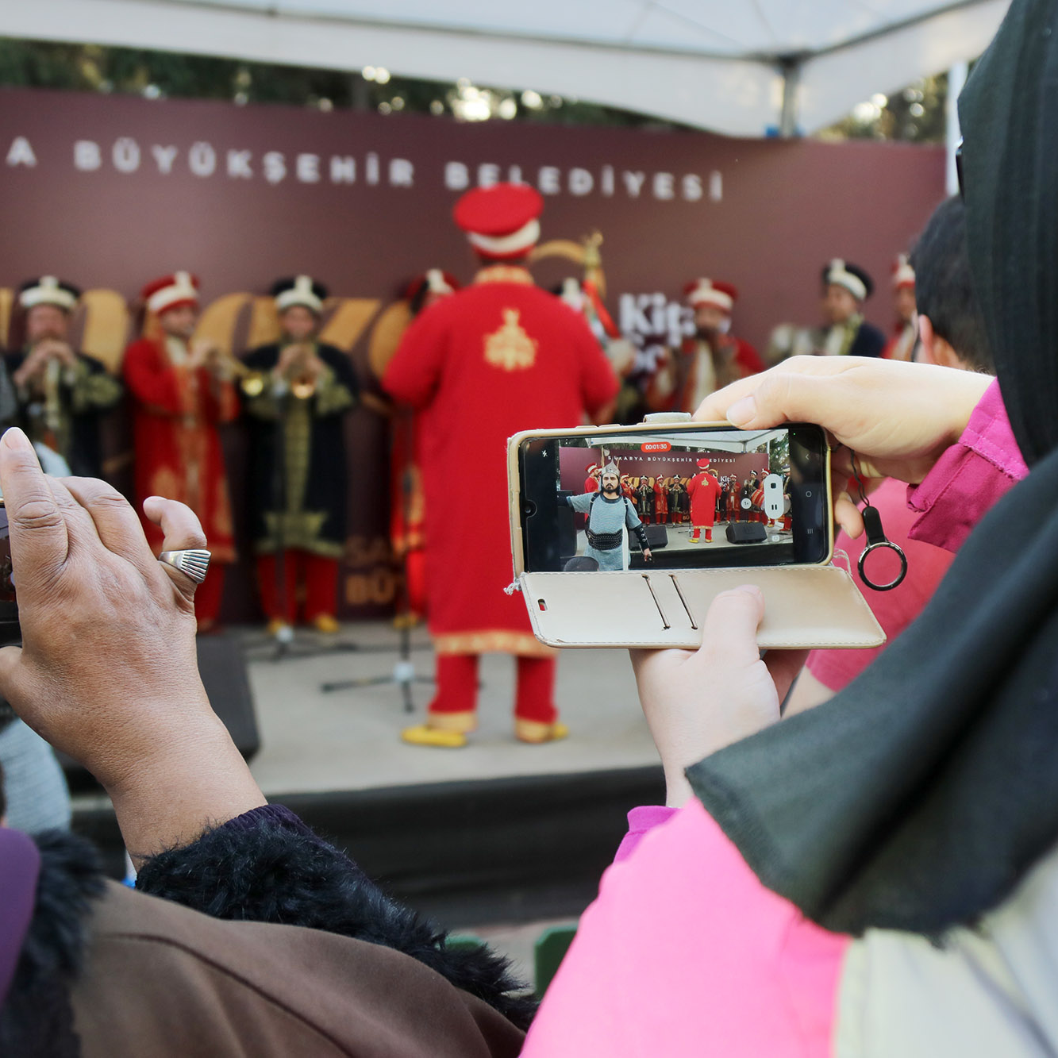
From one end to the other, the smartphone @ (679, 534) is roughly 15 centimetres.
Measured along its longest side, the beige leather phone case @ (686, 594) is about 16 centimetres.
